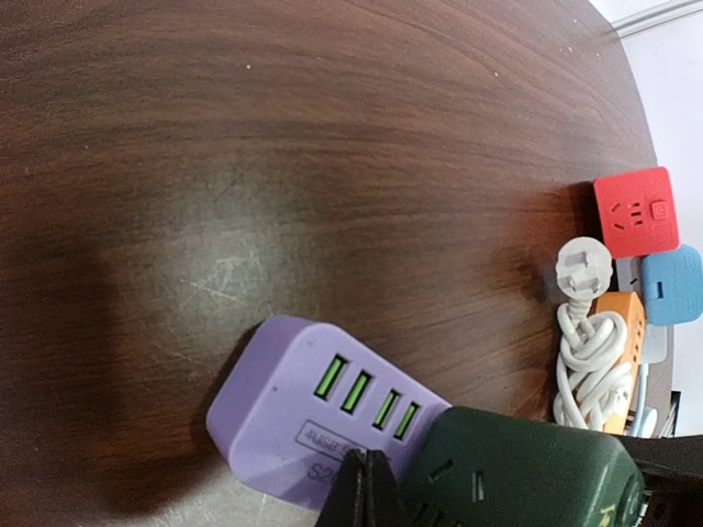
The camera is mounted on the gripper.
Seen from the camera, the purple socket at (319, 416) lies at a depth of nine centimetres.
From where the picture was taken, point (126, 355) is about nine centimetres away.
Point (352, 32) appears at a camera distance of fourteen centimetres.
The segment joining point (255, 137) and the purple socket at (319, 416) has a length of nine centimetres.
